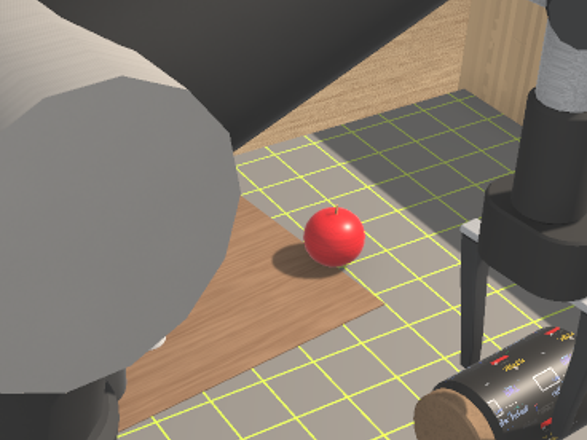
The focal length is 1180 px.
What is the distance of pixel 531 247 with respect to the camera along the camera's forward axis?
764 mm

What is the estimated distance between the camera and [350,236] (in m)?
1.202

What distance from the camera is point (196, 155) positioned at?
245 mm

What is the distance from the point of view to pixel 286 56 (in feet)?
0.870

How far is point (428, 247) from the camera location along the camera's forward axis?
4.183 ft

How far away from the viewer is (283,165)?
55.09 inches

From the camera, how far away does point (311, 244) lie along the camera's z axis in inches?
47.59

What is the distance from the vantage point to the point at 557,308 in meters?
1.200

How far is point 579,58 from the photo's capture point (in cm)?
70.0
